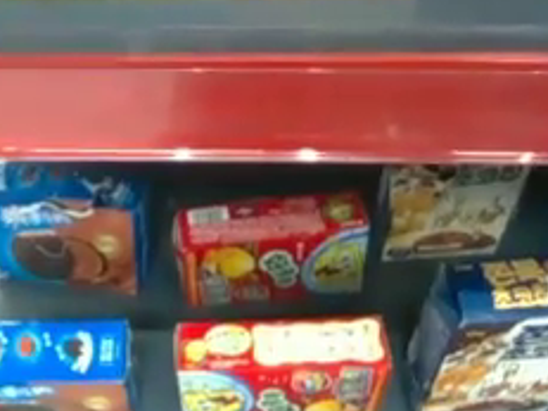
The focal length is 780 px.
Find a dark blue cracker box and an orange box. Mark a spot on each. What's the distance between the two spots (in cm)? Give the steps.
Dark blue cracker box: pixel (32, 376), depth ≈ 55.3 cm
Orange box: pixel (264, 369), depth ≈ 56.0 cm
Offset in the image plane ≈ 16.5 cm
Depth offset = 56.0 - 55.3 = 0.7 cm
Total distance = √(offset in the image plane² + depth offset²) = √(16.5² + 0.7²) = 16.5 cm
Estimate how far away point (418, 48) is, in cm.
28.0
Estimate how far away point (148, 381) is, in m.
0.606
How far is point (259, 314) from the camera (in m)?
0.654
